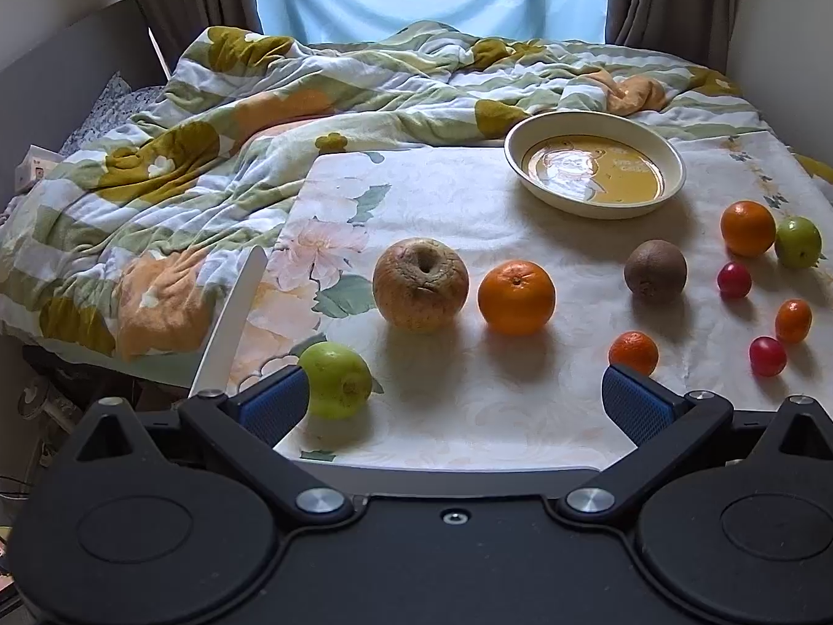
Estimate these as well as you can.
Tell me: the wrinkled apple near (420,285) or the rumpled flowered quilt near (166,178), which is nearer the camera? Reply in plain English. Between the wrinkled apple near (420,285) and the rumpled flowered quilt, the one more in the foreground is the wrinkled apple.
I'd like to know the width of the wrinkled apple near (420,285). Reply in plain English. In reality, the wrinkled apple near (420,285) is 69mm wide.
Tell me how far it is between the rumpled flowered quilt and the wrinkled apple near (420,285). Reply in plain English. The vector from the rumpled flowered quilt to the wrinkled apple near (420,285) has a length of 844mm.
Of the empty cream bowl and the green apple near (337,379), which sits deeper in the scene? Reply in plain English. Looking at the empty cream bowl and the green apple near (337,379), the one further back is the empty cream bowl.
